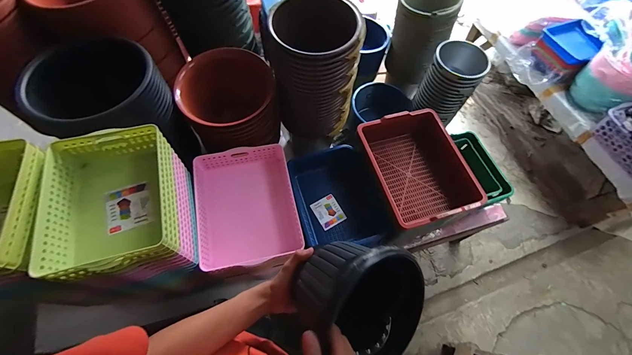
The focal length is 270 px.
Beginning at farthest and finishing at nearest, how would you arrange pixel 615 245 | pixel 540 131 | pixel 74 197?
pixel 540 131 > pixel 615 245 > pixel 74 197

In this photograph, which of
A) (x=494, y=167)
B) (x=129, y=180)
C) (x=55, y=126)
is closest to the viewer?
(x=129, y=180)

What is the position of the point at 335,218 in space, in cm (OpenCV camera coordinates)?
(6.7, 14.2, 94.1)

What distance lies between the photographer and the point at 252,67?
2.866 feet

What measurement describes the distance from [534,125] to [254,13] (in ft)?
6.529

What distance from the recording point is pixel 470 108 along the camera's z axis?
2.004 m

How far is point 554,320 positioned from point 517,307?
178 mm

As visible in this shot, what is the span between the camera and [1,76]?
806 millimetres

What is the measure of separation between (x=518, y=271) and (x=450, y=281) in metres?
0.412

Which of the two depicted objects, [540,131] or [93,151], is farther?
[540,131]

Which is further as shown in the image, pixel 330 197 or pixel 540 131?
pixel 540 131

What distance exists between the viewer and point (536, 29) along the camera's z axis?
5.105ft

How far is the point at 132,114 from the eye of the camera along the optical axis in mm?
655

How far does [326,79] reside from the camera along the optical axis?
79.5 centimetres

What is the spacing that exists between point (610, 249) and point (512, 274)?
1.869 feet

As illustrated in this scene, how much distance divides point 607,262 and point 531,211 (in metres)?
0.425

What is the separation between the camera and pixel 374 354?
0.490m

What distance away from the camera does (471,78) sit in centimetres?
97.4

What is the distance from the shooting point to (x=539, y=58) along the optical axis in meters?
1.547

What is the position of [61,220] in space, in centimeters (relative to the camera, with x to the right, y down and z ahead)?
(-49.2, 8.4, 52.9)

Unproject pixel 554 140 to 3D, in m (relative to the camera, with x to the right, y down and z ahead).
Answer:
(1.664, -0.262, 1.912)

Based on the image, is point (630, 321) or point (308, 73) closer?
point (308, 73)

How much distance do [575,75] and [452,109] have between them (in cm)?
93.5
